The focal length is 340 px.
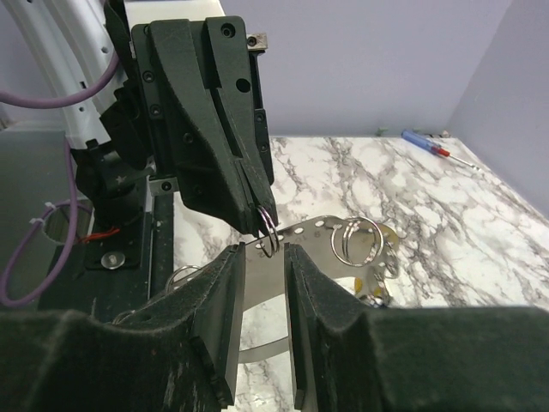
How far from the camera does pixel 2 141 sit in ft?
2.012

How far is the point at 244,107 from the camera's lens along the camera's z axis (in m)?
0.170

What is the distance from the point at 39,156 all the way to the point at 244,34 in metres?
0.582

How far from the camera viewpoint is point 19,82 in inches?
24.34

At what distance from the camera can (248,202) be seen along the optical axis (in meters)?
0.145

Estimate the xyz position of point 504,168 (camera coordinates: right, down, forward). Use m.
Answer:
(0.519, -0.091, 0.759)

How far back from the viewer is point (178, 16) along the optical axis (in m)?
0.197

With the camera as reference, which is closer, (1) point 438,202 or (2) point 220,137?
(2) point 220,137

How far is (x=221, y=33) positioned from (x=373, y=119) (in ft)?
2.417

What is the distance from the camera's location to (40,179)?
0.553m

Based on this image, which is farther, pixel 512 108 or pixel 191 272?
pixel 512 108

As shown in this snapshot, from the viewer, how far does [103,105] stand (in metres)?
0.317

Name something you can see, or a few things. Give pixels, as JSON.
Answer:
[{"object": "small silver split ring", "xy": [270, 230]}]

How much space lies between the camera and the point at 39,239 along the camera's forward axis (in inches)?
18.37

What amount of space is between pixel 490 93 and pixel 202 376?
0.921 meters

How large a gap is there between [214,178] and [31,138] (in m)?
0.644

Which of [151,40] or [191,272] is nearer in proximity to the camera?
[151,40]

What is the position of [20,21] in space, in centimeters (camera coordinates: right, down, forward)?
(-26.1, -19.0, 33.8)
